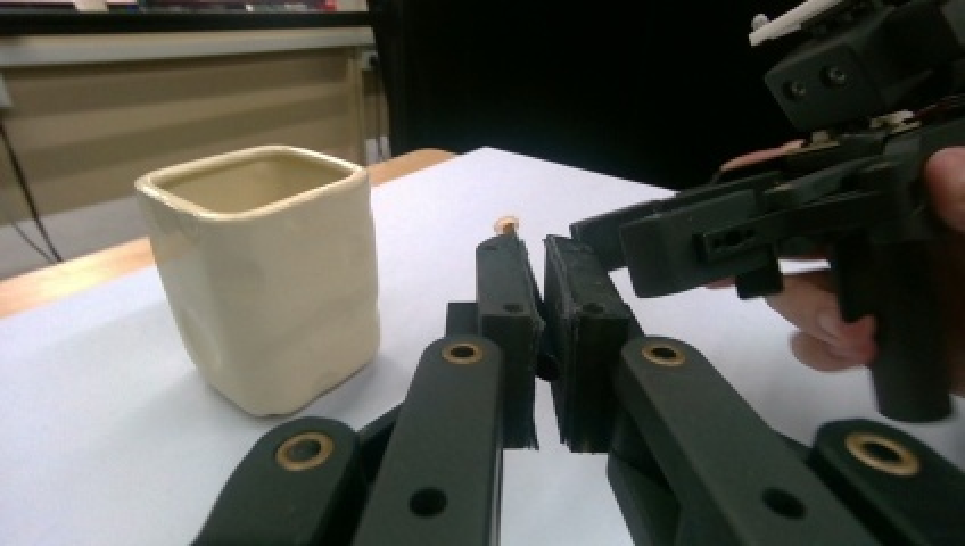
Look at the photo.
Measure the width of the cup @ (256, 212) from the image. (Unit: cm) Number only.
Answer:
9.6
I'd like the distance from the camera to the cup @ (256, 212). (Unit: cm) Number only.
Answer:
18.6
